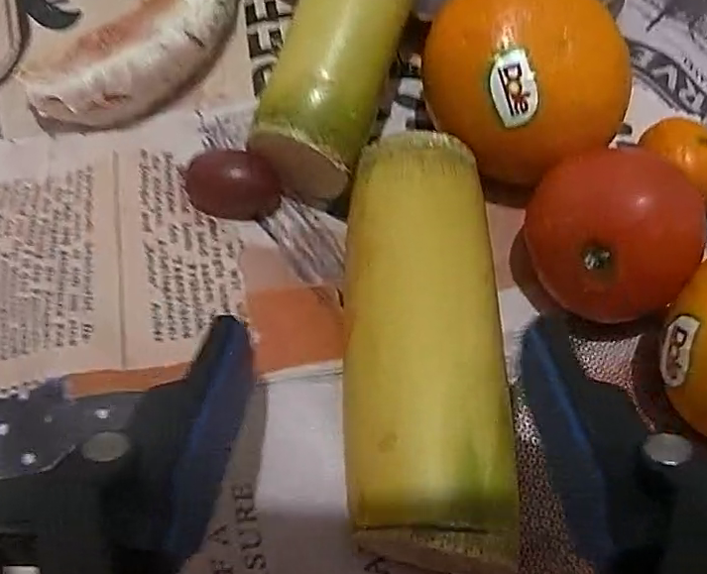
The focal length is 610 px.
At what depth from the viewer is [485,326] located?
0.13m

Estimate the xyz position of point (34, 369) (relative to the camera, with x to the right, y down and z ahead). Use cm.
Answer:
(-8.5, 2.5, 14.8)

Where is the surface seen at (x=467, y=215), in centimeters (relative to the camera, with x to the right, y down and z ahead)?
(2.8, -1.7, 14.8)

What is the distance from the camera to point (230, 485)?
0.14 metres

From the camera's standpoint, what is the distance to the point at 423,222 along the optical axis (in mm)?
143

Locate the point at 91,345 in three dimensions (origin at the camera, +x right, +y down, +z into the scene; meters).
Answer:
(-0.070, 0.018, 0.153)

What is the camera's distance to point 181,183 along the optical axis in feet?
0.59

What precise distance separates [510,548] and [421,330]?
0.05 m

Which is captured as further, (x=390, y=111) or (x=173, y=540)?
(x=390, y=111)

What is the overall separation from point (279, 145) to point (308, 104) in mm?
14

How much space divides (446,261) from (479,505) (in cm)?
5.6

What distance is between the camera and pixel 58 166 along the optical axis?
184mm

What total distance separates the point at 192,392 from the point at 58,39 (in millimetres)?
178

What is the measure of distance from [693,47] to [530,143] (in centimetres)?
14.7

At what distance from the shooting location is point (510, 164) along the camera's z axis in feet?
0.55

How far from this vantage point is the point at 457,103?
16.2 cm

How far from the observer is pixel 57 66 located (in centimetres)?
18.1

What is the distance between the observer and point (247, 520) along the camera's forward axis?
0.13 metres

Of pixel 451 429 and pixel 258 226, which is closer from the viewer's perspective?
pixel 451 429

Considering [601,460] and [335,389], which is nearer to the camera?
[601,460]

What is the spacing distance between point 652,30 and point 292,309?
206 millimetres

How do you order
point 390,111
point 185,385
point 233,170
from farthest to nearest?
point 390,111 > point 233,170 > point 185,385

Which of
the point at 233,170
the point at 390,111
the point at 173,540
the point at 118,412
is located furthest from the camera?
the point at 390,111
